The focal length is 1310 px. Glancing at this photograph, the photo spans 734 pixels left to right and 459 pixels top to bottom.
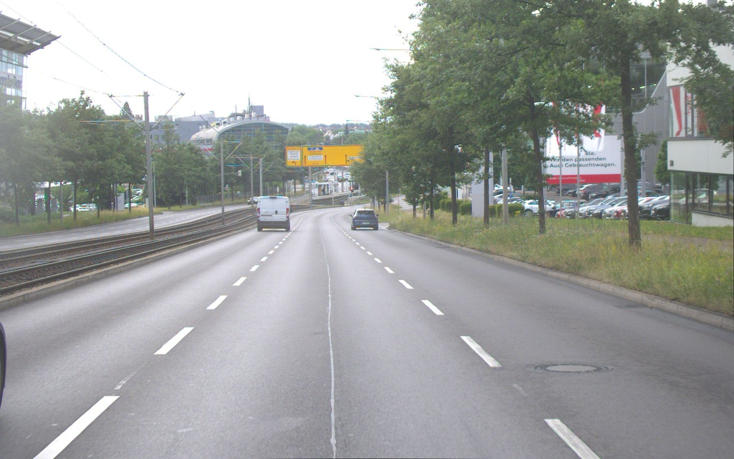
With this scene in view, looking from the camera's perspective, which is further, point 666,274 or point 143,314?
point 666,274

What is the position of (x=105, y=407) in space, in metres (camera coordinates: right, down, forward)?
(-1.95, 1.37, 9.87)

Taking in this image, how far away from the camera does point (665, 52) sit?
2744 cm

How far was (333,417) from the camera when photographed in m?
9.56

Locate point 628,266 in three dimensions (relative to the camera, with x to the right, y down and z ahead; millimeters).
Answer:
(4908, 763, 24392)

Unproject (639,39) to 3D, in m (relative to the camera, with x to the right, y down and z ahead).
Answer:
(5.54, -3.72, 26.46)

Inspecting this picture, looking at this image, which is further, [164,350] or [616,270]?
[616,270]

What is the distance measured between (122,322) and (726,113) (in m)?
8.15

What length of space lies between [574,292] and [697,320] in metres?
5.56

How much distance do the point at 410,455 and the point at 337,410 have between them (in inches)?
68.4

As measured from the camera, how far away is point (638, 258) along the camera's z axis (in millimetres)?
25346

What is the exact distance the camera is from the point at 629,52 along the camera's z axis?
26516 mm

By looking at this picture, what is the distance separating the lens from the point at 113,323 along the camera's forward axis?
1710 cm

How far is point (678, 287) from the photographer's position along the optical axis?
19.2m

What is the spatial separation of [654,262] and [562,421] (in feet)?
53.9

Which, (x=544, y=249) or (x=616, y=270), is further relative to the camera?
(x=544, y=249)

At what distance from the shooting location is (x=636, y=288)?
21913 mm

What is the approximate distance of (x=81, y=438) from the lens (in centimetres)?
858

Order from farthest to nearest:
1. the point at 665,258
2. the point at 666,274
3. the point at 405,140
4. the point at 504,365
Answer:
1. the point at 405,140
2. the point at 665,258
3. the point at 666,274
4. the point at 504,365

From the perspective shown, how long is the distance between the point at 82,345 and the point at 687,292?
933cm

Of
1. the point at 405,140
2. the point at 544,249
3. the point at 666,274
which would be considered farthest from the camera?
the point at 405,140

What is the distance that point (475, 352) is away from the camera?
44.8ft

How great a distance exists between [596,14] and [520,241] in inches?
513
